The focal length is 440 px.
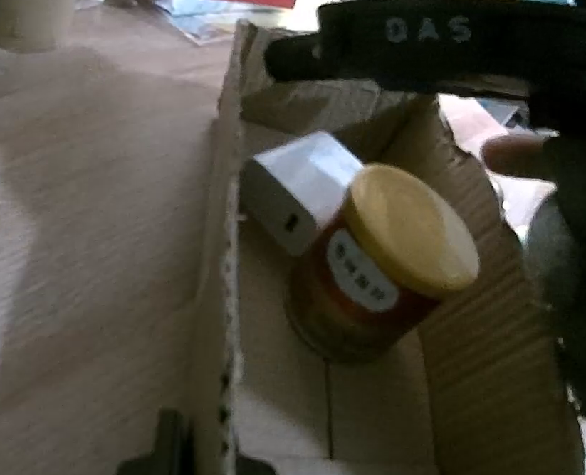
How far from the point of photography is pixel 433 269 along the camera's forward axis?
13.6 centimetres

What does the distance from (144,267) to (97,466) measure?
0.081 metres

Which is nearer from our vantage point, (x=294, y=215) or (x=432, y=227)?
(x=432, y=227)

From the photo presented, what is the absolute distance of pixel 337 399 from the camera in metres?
0.163

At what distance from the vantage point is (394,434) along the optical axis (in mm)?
164

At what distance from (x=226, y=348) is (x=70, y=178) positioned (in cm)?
13.4

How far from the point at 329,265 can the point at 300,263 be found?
23 millimetres

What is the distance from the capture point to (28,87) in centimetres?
20.9

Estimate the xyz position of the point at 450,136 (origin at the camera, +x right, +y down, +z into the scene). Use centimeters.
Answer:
(8.8, -5.7, 22.8)

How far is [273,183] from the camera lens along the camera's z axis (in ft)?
0.619

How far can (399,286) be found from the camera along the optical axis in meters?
0.138

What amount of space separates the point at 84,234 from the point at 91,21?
225 millimetres

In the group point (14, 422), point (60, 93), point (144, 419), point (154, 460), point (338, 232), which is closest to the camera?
point (154, 460)

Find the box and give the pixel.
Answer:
(228, 228)

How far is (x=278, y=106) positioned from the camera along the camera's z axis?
0.833 ft

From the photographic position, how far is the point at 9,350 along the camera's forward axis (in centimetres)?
11.9

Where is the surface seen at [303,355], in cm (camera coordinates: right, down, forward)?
(0.5, 4.7, 17.0)

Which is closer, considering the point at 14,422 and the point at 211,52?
the point at 14,422
